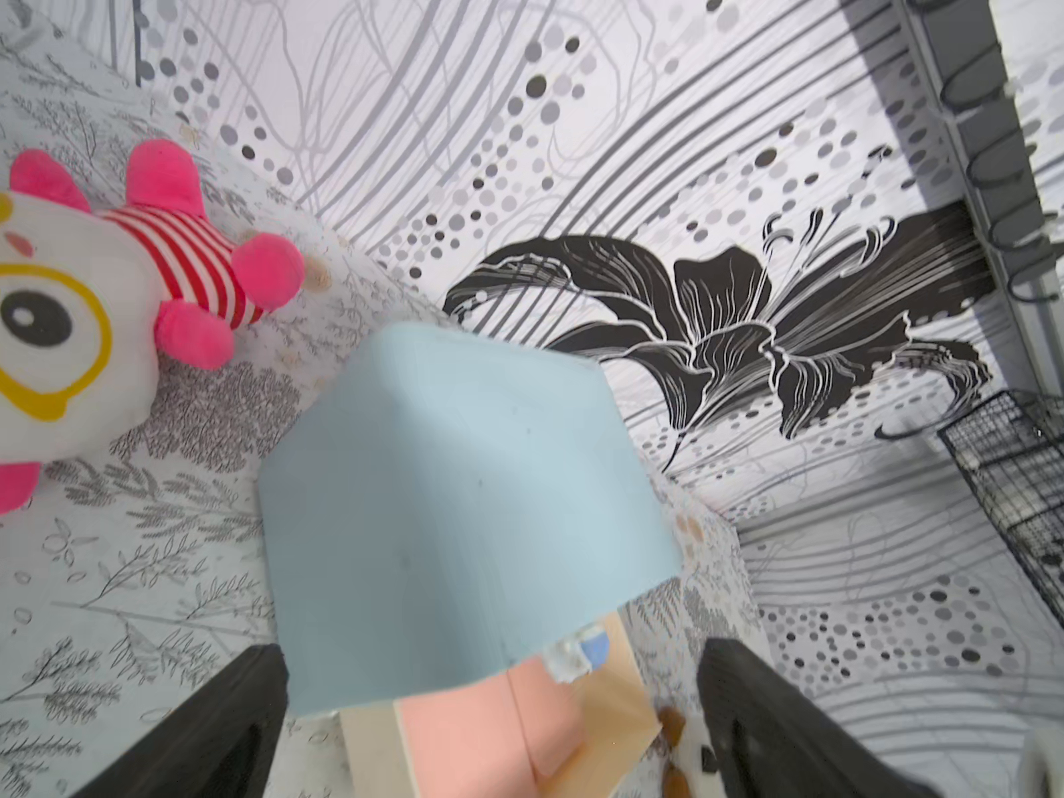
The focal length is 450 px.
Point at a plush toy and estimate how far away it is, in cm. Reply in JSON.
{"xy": [11, 305], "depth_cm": 17.5}
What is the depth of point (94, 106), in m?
0.322
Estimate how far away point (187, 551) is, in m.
0.244
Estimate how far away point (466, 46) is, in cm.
33.6
